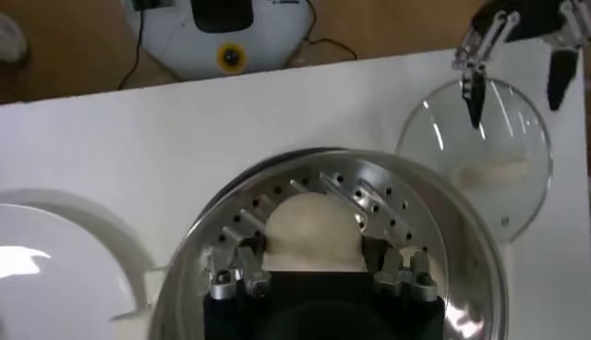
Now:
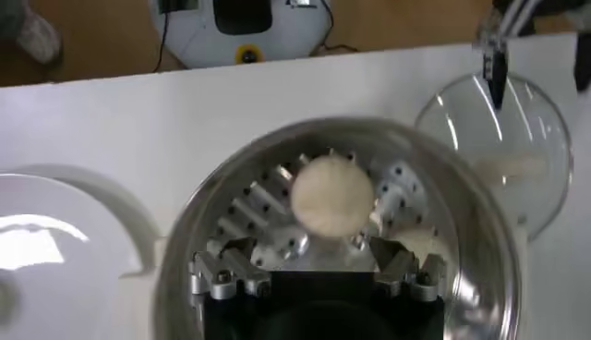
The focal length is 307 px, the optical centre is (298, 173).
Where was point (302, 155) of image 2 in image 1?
[292, 180]
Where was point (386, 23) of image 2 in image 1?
[368, 15]
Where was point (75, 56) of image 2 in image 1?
[45, 57]
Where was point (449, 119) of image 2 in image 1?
[434, 123]
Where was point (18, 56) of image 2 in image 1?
out of view
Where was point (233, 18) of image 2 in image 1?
[212, 15]
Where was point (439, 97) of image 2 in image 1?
[425, 102]
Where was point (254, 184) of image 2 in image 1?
[244, 211]
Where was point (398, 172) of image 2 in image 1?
[388, 192]
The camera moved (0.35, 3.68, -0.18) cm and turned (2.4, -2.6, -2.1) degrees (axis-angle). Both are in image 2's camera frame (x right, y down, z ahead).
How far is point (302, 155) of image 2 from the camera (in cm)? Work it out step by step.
In image 1: (292, 180)
Lens distortion: small
Without the rotation = (292, 180) rotated by (-2.4, 2.6, 2.1) degrees = (305, 193)
Disparity in y = 193 - 155 = 38 px
Pixels from centre = 193 - 173 = 20 px
Depth = (focal length * move down - pixels from centre * move ahead) / disparity = (307 * 3.68 - 20 * (-0.18)) / 38 = (1129.76 - (-3.6)) / 38 = 1133.36 / 38 = 29.8 cm
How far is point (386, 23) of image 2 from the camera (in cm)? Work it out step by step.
In image 1: (368, 15)
Lens distortion: small
Without the rotation = (368, 15) rotated by (-2.4, 2.6, 2.1) degrees = (387, 32)
Disparity in y = 32 - 23 = 9 px, too small to triangulate
Depth: about 124.7 cm
